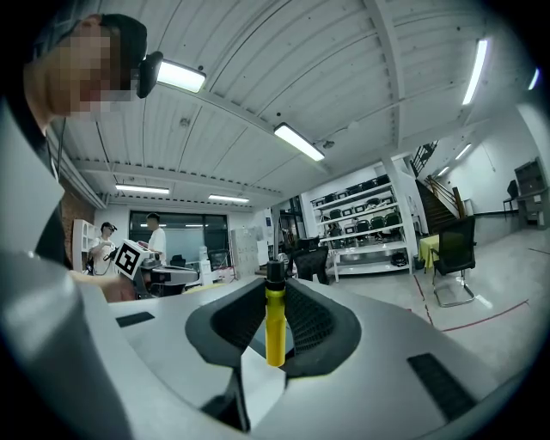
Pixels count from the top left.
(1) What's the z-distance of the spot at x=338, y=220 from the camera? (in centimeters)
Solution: About 293 cm
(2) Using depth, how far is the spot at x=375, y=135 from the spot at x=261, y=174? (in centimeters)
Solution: About 279 cm
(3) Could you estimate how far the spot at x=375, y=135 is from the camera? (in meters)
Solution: About 2.08 m
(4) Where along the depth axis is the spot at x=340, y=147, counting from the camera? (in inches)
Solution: About 99 in
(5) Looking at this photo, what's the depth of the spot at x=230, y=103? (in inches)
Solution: About 51 in
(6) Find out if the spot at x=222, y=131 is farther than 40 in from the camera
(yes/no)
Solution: Yes
